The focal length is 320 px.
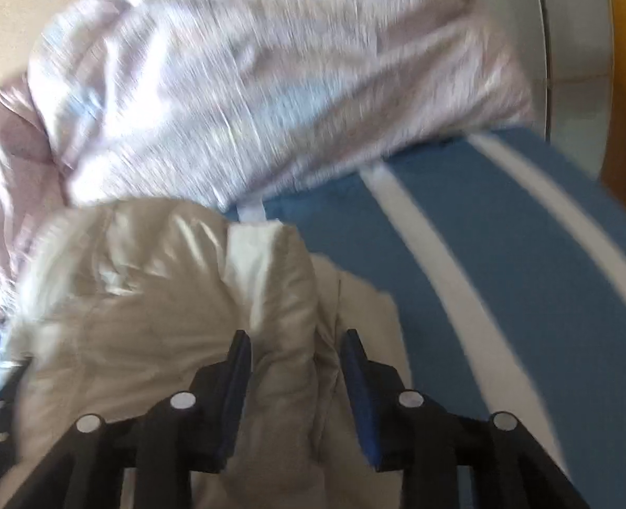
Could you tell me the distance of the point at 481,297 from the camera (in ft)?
0.610

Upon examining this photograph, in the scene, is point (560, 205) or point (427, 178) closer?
point (560, 205)

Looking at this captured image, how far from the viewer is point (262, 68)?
0.241 meters

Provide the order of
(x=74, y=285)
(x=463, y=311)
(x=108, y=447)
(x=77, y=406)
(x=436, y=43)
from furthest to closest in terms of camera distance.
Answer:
1. (x=436, y=43)
2. (x=463, y=311)
3. (x=74, y=285)
4. (x=77, y=406)
5. (x=108, y=447)

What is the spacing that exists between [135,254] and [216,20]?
0.739 ft

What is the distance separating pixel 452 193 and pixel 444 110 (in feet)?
0.311

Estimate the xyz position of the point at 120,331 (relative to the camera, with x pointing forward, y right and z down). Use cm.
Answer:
(11.5, -8.0, 3.2)

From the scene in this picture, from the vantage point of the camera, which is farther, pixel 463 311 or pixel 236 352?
pixel 463 311

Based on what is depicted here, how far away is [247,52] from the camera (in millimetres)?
235

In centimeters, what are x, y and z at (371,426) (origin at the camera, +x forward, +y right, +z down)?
(7.4, 1.6, 4.4)

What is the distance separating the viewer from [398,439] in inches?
2.68

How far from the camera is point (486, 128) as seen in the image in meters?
0.302

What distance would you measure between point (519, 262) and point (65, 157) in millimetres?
508

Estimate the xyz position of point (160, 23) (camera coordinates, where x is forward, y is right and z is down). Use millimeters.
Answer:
(223, -141, -222)

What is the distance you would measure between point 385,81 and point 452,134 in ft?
0.328

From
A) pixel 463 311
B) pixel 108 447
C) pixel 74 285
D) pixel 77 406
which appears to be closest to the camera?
pixel 108 447

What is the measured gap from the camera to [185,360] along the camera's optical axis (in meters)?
0.115

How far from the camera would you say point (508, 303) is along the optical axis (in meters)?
0.176

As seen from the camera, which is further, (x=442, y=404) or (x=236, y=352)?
(x=442, y=404)

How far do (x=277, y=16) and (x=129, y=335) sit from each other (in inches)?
10.52

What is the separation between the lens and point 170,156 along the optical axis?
0.930ft

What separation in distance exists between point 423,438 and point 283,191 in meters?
0.287

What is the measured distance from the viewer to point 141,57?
246 millimetres
